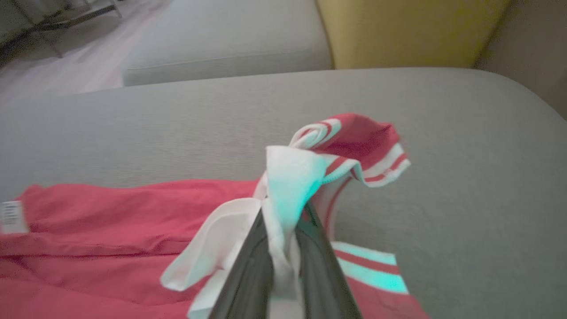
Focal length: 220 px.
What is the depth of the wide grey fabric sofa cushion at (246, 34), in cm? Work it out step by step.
Actual span ≈ 50.2 cm
Opposite edges: (139, 43), (323, 28)
Apparent span = √((323 - 139)² + (43 - 28)²) = 185 px
Distance from the camera = focal length × actual span / apparent span = 220 × 50.2 / 185 = 59.7 cm
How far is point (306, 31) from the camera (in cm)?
56.0
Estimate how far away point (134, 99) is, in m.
0.374
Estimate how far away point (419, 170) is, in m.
0.235
